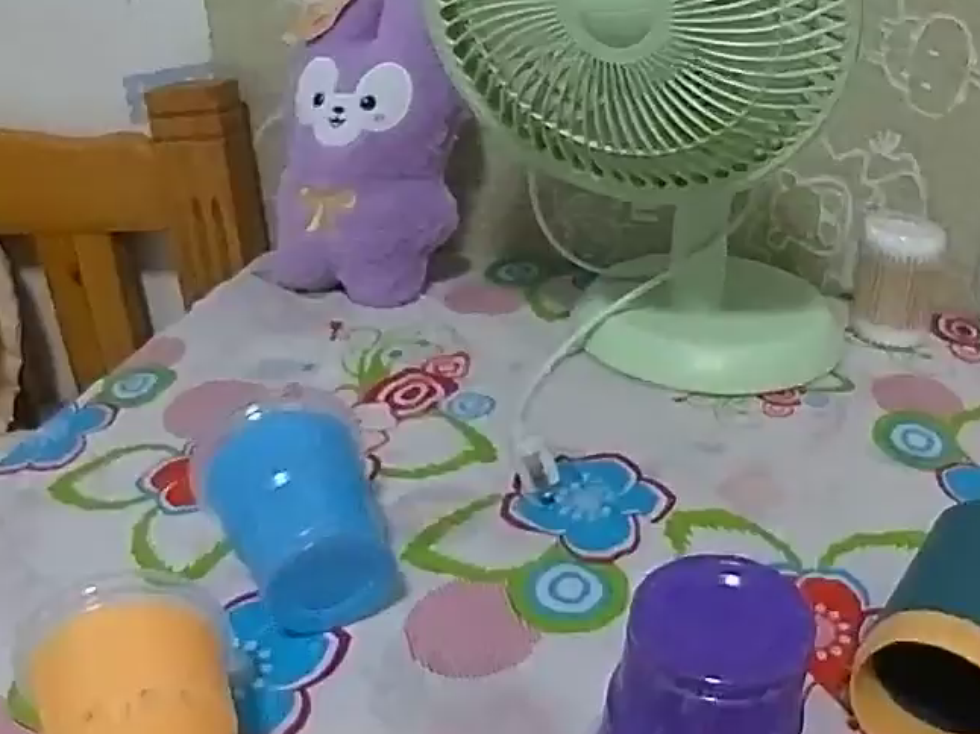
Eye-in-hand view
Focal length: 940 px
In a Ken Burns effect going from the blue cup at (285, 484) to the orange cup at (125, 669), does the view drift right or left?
left
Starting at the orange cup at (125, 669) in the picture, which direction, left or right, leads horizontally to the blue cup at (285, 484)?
right
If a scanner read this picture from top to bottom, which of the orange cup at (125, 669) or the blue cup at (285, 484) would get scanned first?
the blue cup
